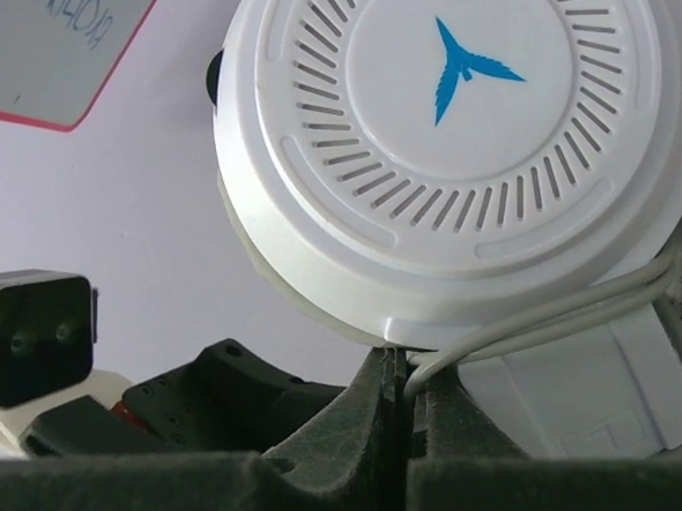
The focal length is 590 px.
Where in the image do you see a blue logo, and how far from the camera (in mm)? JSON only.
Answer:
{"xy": [454, 64], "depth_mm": 110}

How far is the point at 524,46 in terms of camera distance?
0.351ft

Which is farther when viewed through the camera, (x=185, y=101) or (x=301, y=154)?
(x=185, y=101)

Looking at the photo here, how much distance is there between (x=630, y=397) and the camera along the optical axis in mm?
106

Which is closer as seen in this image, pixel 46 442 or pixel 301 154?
pixel 301 154

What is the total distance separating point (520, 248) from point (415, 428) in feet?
0.122

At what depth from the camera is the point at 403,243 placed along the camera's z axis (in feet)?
0.347

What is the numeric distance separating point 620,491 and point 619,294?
0.084m

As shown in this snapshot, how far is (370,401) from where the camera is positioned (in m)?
0.100

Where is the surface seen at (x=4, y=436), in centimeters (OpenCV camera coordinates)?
(-11.0, 6.1, 21.1)

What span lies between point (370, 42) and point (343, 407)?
6.8 centimetres

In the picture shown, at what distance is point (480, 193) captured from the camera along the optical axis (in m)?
0.105

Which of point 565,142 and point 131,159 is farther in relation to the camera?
point 131,159

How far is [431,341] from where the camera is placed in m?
0.114

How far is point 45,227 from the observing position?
0.597 metres

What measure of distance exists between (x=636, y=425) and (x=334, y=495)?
0.284 feet

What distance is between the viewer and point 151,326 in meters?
0.598

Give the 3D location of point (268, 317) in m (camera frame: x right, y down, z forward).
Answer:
(-0.070, 0.062, 0.602)
